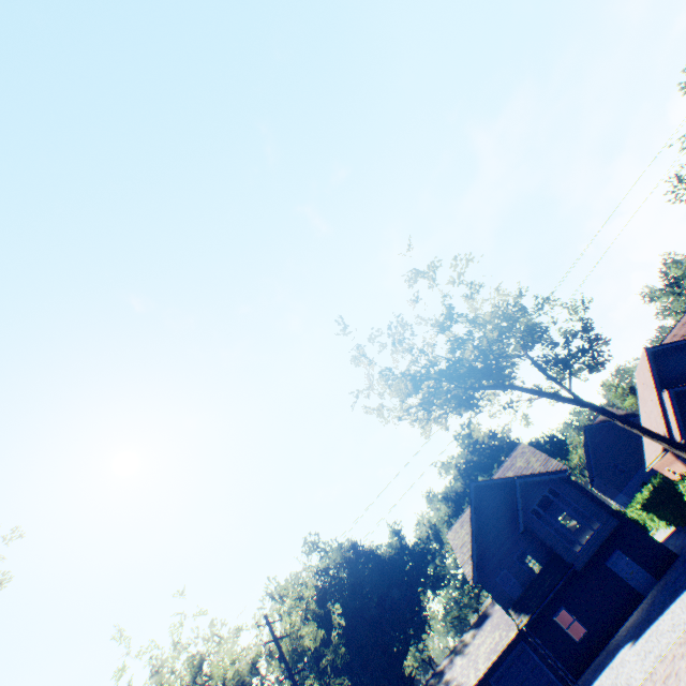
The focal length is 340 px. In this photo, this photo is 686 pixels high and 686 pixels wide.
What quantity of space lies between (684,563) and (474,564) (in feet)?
39.3

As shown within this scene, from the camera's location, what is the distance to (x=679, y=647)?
1251 centimetres

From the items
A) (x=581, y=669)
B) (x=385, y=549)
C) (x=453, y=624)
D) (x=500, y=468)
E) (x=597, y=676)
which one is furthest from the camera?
(x=453, y=624)

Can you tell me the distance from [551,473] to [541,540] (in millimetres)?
4867

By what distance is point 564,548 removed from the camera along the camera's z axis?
2262 cm

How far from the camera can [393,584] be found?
52.5 meters

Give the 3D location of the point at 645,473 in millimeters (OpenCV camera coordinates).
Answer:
(40306, 17335, 45656)

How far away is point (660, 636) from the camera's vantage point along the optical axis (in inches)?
582

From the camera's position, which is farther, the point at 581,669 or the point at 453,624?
the point at 453,624

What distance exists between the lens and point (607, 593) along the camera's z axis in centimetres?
2156

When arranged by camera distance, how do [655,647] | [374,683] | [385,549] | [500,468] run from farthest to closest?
[385,549]
[374,683]
[500,468]
[655,647]

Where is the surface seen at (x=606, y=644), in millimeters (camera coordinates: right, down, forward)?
(15883, 18212, 20703)

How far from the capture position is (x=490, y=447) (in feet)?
225

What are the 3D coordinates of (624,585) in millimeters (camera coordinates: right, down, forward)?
(17483, 15085, 21312)

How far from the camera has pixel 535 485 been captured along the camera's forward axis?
2486 cm

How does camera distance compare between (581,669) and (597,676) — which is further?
(581,669)

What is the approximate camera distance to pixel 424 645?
5509cm

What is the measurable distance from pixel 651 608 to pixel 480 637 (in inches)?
482

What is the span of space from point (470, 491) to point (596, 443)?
34720 mm

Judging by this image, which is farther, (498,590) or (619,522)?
(498,590)

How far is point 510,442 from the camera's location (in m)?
67.7

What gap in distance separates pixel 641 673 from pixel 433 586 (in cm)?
4762

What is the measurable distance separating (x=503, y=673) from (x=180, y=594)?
2201 centimetres
